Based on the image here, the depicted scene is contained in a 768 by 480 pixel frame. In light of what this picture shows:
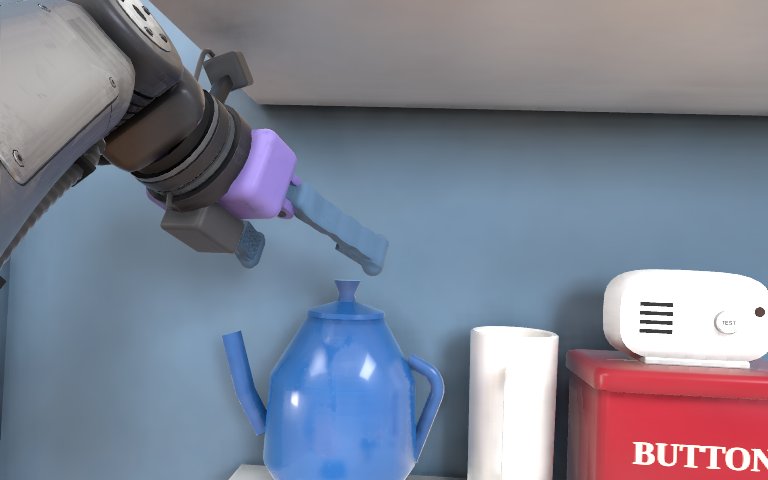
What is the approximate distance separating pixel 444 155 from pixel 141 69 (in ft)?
1.16

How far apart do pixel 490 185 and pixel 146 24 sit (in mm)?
368

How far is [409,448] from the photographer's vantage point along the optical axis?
0.46 metres

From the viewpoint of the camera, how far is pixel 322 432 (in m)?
0.43

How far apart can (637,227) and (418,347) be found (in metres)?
0.24

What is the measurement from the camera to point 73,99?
0.18 metres

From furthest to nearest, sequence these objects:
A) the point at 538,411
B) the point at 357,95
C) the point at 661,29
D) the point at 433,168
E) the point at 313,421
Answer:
1. the point at 433,168
2. the point at 357,95
3. the point at 538,411
4. the point at 313,421
5. the point at 661,29

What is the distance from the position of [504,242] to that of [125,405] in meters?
0.41

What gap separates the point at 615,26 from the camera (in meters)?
0.35

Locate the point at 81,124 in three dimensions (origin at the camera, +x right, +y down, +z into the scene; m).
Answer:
(-0.095, -0.036, 0.178)

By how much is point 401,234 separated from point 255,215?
0.25 m

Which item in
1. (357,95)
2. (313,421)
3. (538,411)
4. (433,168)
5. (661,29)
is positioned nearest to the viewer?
(661,29)

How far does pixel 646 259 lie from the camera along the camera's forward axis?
1.804ft

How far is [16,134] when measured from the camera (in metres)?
0.14

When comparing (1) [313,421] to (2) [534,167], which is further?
(2) [534,167]

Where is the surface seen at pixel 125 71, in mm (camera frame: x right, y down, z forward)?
(-107, -70, 235)

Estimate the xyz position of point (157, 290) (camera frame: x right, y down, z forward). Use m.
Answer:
(-0.230, 0.051, 0.578)

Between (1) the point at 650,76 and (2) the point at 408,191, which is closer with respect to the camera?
(1) the point at 650,76

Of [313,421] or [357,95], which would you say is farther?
[357,95]

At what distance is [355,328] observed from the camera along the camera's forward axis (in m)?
0.46

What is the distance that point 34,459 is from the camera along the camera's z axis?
581 millimetres

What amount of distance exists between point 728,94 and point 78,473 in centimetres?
70.8

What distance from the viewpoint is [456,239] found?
56.1 centimetres
